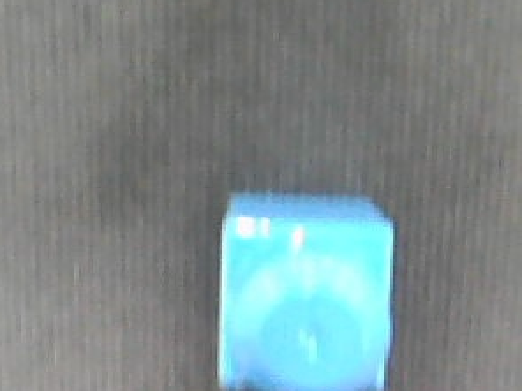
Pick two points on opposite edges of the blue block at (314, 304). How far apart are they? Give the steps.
Actual span ≈ 2.9 cm
Endpoints: (222, 302), (389, 307)
Span in the image = √((389 - 222)² + (307 - 302)²) = 167 px
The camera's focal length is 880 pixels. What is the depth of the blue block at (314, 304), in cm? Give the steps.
Depth = focal length × actual span / span in the image = 880 × 2.9 / 167 = 15.3 cm
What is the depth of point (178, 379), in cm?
19.8
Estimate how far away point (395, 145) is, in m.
0.192
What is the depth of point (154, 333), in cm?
19.4
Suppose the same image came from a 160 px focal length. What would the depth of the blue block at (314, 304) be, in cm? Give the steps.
Depth = focal length × actual span / span in the image = 160 × 2.9 / 167 = 2.8 cm
